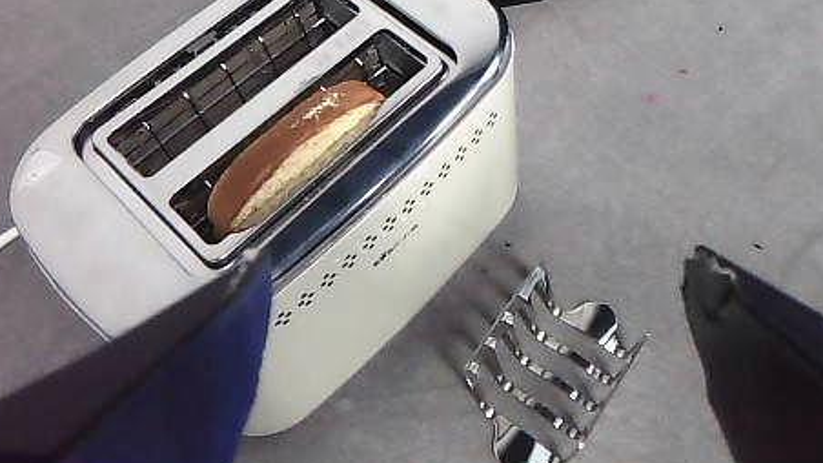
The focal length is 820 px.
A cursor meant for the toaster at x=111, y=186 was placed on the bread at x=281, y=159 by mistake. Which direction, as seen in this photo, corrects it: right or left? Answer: Left
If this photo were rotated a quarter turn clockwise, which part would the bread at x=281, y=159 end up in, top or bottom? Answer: Top
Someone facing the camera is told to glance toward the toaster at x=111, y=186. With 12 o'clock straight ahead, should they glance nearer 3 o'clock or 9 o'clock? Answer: 3 o'clock
